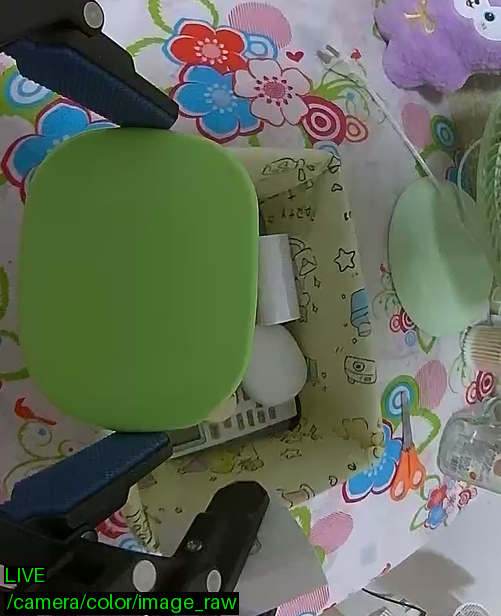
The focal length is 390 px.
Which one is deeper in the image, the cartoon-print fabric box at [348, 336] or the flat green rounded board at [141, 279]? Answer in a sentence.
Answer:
The cartoon-print fabric box lies farther out.
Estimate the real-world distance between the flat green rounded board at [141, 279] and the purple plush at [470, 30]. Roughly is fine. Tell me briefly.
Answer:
Estimated: 38 centimeters.
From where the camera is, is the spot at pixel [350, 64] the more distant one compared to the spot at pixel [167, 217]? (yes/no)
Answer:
yes
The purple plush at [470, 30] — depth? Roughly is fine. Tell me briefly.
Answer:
Around 26 centimeters.
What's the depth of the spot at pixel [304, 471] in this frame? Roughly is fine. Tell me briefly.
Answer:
Somewhere near 22 centimeters.
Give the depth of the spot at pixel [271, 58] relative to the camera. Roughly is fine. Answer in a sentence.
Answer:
The spot at pixel [271, 58] sits about 29 centimeters away.
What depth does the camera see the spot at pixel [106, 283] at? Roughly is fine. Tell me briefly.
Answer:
Estimated at 10 centimeters.
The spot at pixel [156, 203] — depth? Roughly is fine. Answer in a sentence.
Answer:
The spot at pixel [156, 203] sits about 10 centimeters away.
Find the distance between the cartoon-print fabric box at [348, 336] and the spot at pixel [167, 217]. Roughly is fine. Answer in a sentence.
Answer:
My estimate is 15 centimeters.
